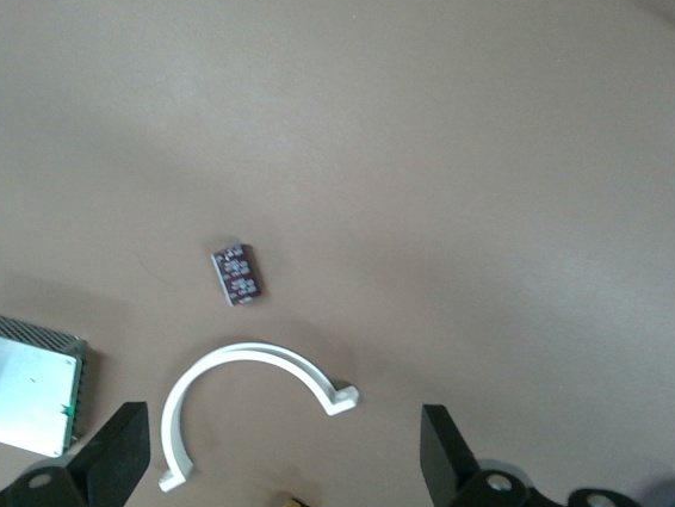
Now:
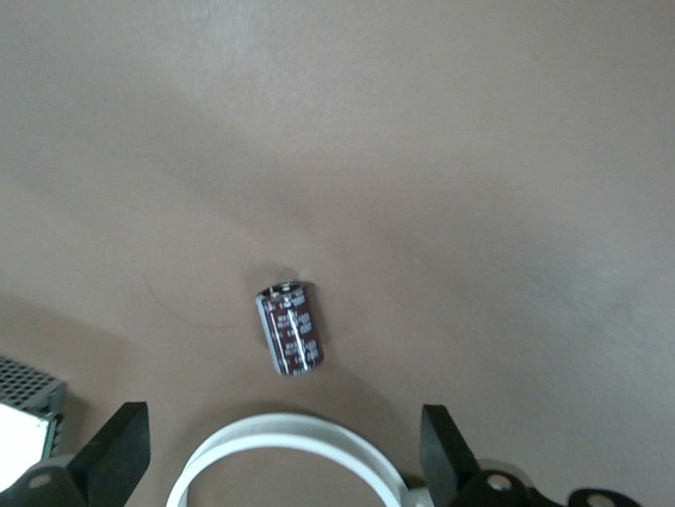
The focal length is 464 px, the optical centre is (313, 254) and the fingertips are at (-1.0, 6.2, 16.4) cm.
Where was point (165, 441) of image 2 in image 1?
[158, 375]
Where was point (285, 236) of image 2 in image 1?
[228, 215]
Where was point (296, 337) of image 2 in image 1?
[238, 277]
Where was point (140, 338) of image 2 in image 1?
[136, 299]
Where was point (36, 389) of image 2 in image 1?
[66, 343]
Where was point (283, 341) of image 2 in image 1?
[230, 280]
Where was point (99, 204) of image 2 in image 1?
[100, 206]
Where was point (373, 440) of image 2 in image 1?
[308, 356]
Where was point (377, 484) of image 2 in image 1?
[311, 384]
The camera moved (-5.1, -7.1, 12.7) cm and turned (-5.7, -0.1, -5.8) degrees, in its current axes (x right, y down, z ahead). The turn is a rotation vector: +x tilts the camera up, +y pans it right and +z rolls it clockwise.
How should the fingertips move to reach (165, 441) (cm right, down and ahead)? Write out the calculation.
Same point in image 1: (158, 375)
Lens distortion: small
Without the rotation = (158, 375) rotated by (5.7, 0.1, 5.8) degrees = (153, 311)
Parallax in y = 311 − 441 = -130 px
Pixels from centre = 311 − 254 = 57 px
Depth = (focal length × move down − pixels from centre × move ahead) ÷ parallax = (464 × (-7.1) − 57 × 12.7) ÷ (-130) = (-3294.4 − 723.9) ÷ (-130) = -4018.3 ÷ (-130) = 30.9 cm
Right of the camera ≈ -10.0 cm
Down from the camera ≈ 12.6 cm
From the fingertips = (right, down, depth) − fingertips = (-10.0, 12.6, 30.9) − (-1.0, 6.2, 16.4) = (-9.0, 6.4, 14.5) cm
Is that point where the fingertips would close? no
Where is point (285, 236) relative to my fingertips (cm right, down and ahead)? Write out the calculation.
Same point in image 1: (228, 215)
Lens distortion: small
Without the rotation = (228, 215) rotated by (5.7, 0.1, 5.8) degrees = (234, 160)
Parallax in y = 160 − 236 = -76 px
Pixels from centre = 160 − 254 = -94 px
Depth = (focal length × move down − pixels from centre × move ahead) ÷ parallax = (464 × (-7.1) − (-94) × 12.7) ÷ (-76) = (-3294.4 − (-1193.8)) ÷ (-76) = -2100.6 ÷ (-76) = 27.6 cm
Right of the camera = (x − centre x) × depth ÷ focal length = (285 − 313) × 27.6 ÷ 464 = -1.7 cm
Down from the camera = (y − centre y) × depth ÷ focal length = (236 − 254) × 27.6 ÷ 464 = -1.1 cm
From the fingertips = (right, down, depth) − fingertips = (-1.7, -1.1, 27.6) − (-1.0, 6.2, 16.4) = (-0.7, -7.3, 11.2) cm
Is that point where the fingertips would close? no
